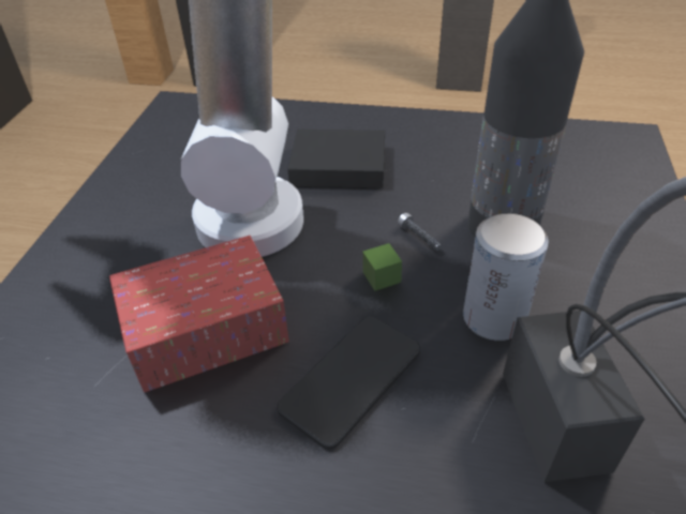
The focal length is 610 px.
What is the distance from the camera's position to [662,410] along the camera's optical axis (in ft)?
1.852

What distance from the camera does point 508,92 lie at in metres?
0.605

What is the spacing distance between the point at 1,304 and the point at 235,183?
302mm

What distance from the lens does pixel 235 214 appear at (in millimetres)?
717

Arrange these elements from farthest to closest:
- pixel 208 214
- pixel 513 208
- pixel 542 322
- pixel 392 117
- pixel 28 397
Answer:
pixel 392 117
pixel 208 214
pixel 513 208
pixel 28 397
pixel 542 322

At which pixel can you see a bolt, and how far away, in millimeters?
(416,229), 743 millimeters

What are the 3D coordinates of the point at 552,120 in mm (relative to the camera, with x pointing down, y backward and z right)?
(-139, -615, 213)

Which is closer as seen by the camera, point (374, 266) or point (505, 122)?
point (505, 122)

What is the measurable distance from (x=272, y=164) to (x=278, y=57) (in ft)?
6.960

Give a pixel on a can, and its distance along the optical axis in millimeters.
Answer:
(503, 274), 562 millimeters

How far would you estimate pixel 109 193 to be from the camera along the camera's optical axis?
836 millimetres

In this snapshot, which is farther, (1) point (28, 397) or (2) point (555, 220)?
(2) point (555, 220)

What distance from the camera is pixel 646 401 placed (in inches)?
22.53

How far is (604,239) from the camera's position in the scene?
740 millimetres

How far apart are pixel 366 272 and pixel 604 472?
31.5 cm

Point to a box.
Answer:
[198, 312]

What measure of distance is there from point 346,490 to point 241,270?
0.241 m

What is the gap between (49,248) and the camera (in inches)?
29.69

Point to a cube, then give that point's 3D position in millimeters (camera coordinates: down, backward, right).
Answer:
[382,267], at (11, -667, 43)

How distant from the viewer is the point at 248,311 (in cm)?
58.3

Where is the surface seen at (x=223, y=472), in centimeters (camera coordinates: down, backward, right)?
(18.9, -53.1, -10.5)
